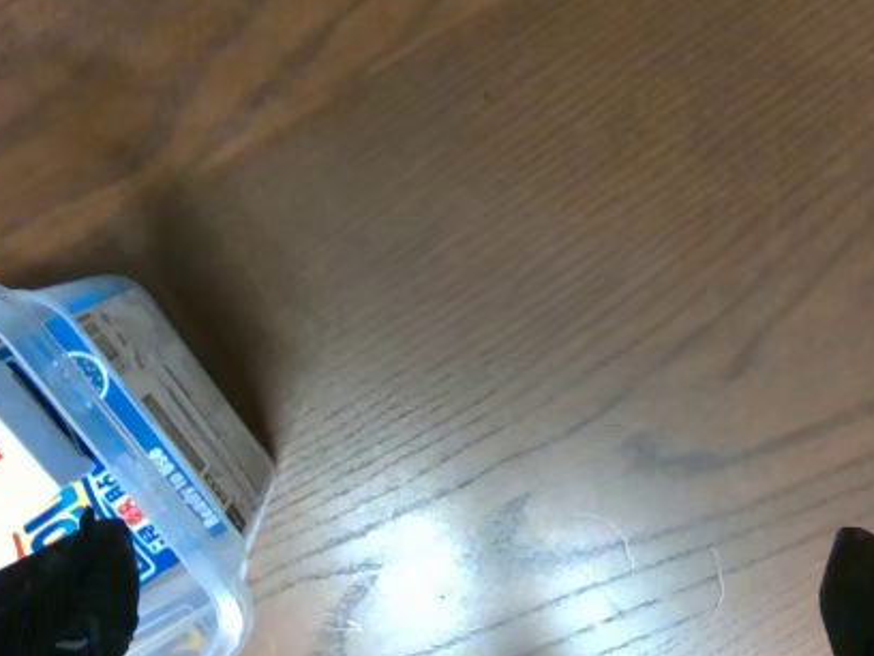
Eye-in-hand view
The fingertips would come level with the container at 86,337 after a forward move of 120 millimetres.
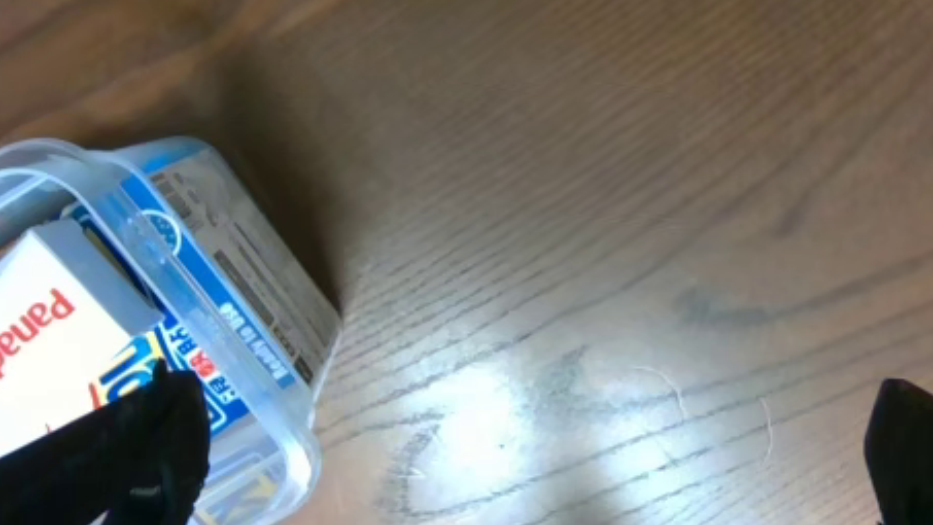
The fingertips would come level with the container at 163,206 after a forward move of 109 millimetres.
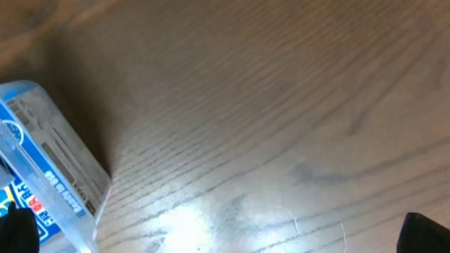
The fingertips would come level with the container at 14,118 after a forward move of 110 millimetres.
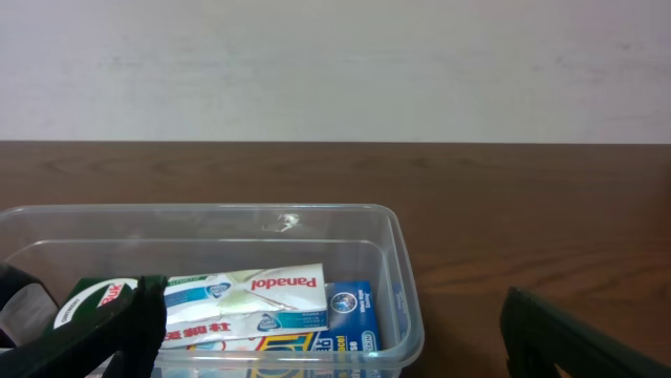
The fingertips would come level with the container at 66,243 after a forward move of 166 millimetres.
